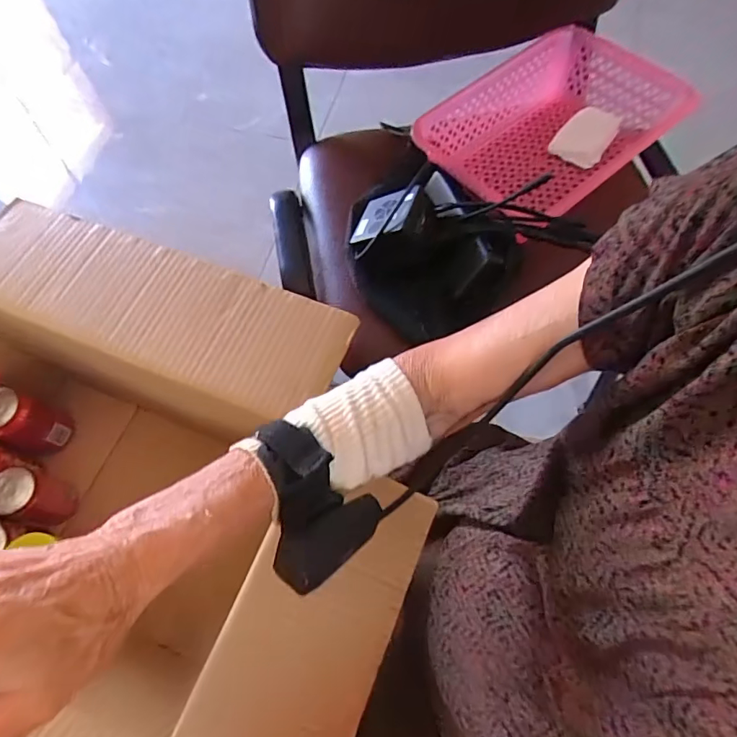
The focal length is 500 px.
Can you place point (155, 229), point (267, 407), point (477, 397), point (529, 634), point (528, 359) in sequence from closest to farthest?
point (528, 359)
point (477, 397)
point (529, 634)
point (267, 407)
point (155, 229)

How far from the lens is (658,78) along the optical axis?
645 millimetres

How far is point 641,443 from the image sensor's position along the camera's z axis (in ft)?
0.809

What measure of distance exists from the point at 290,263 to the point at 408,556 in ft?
1.238

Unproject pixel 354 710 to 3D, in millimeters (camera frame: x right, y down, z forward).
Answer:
(-11, 274, 398)

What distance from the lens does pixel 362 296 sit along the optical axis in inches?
23.19

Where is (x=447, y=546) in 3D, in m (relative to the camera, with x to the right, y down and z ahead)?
(0.072, 0.162, 0.454)

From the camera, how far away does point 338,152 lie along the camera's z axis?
0.693 metres

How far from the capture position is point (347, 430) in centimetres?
31.6

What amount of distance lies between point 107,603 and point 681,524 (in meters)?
0.272

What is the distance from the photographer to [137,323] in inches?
20.10

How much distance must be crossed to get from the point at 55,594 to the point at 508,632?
29.9 centimetres

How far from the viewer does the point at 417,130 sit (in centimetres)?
63.6

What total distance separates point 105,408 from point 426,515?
0.537 meters

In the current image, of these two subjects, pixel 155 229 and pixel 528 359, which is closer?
pixel 528 359

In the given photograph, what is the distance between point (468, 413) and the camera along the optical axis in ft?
1.121

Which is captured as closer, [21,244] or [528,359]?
[528,359]

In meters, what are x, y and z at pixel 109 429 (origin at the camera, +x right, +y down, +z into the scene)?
(-0.387, 0.091, 0.744)

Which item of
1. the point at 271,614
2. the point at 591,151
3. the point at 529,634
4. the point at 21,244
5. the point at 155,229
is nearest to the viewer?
the point at 529,634

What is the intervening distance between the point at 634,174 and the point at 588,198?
0.069 meters

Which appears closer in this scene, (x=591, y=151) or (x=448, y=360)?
(x=448, y=360)

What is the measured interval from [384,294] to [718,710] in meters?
0.461

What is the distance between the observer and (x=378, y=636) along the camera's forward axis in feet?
1.370
